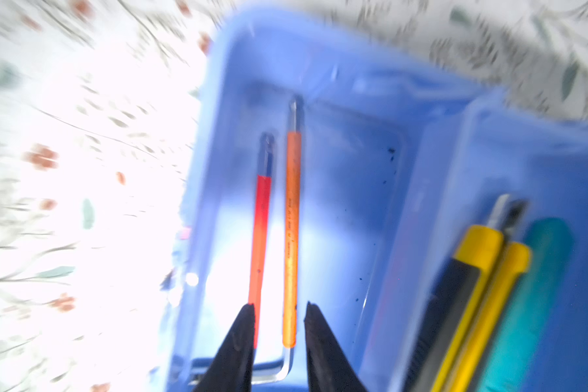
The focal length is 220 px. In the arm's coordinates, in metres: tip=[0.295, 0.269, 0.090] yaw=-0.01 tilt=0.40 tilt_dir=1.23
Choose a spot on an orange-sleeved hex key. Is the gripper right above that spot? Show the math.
Orange-sleeved hex key: pixel (291, 236)
Going straight down, the gripper lands at: (265, 251)
Gap right in the image: about 0.019 m
Gap up in the image: about 0.010 m
Image right, in the arm's axes = (cos(yaw), sin(yaw)) = (cos(-0.01), sin(-0.01)) = (1.000, -0.010)
Image up, in the arm's axes = (-sin(yaw), cos(yaw)) = (0.010, 1.000)
Move = gap right * image right + gap up * image up = 0.019 * (1.000, -0.010) + 0.010 * (0.010, 1.000) = (0.019, 0.010) m
Goal = tip + move = (0.295, 0.269) + (0.019, 0.010) = (0.314, 0.279) m
Length of the move = sqrt(0.019^2 + 0.010^2) = 0.021 m
Lined up (within 0.02 m)? 0.021 >= 0.02, so no
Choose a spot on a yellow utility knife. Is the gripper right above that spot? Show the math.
Yellow utility knife: pixel (478, 251)
Going straight down, the gripper lands at: (265, 251)
Gap right in the image: about 0.094 m
Gap up in the image: about 0.023 m
Image right, in the arm's axes = (cos(yaw), sin(yaw)) = (cos(-0.01), sin(-0.01)) = (1.000, -0.010)
Image up, in the arm's axes = (-sin(yaw), cos(yaw)) = (0.010, 1.000)
Move = gap right * image right + gap up * image up = 0.094 * (1.000, -0.010) + 0.023 * (0.010, 1.000) = (0.094, 0.022) m
Goal = tip + move = (0.295, 0.269) + (0.094, 0.022) = (0.389, 0.291) m
Length of the move = sqrt(0.094^2 + 0.022^2) = 0.097 m
Lined up (within 0.02 m)? 0.097 >= 0.02, so no
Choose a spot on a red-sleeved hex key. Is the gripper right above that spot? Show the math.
Red-sleeved hex key: pixel (260, 236)
Going straight down, the gripper lands at: (265, 251)
Gap right in the image: about -0.004 m
Gap up in the image: about 0.011 m
Image right, in the arm's axes = (cos(yaw), sin(yaw)) = (cos(-0.01), sin(-0.01)) = (1.000, -0.010)
Image up, in the arm's axes = (-sin(yaw), cos(yaw)) = (0.010, 1.000)
Move = gap right * image right + gap up * image up = -0.004 * (1.000, -0.010) + 0.011 * (0.010, 1.000) = (-0.004, 0.011) m
Goal = tip + move = (0.295, 0.269) + (-0.004, 0.011) = (0.291, 0.280) m
Length of the move = sqrt((-0.004)^2 + 0.011^2) = 0.012 m
Lined up (within 0.02 m)? 0.012 < 0.02, so yes
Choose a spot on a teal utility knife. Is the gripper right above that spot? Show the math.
Teal utility knife: pixel (529, 287)
Going straight down, the gripper lands at: (265, 251)
Gap right in the image: about 0.121 m
Gap up in the image: about 0.005 m (measured in the arm's xy plane; from this camera angle, the point appears below the landing spot)
Image right, in the arm's axes = (cos(yaw), sin(yaw)) = (cos(-0.01), sin(-0.01)) = (1.000, -0.010)
Image up, in the arm's axes = (-sin(yaw), cos(yaw)) = (0.010, 1.000)
Move = gap right * image right + gap up * image up = 0.121 * (1.000, -0.010) + 0.005 * (0.010, 1.000) = (0.121, 0.004) m
Goal = tip + move = (0.295, 0.269) + (0.121, 0.004) = (0.416, 0.273) m
Length of the move = sqrt(0.121^2 + 0.004^2) = 0.121 m
Lined up (within 0.02 m)? 0.121 >= 0.02, so no
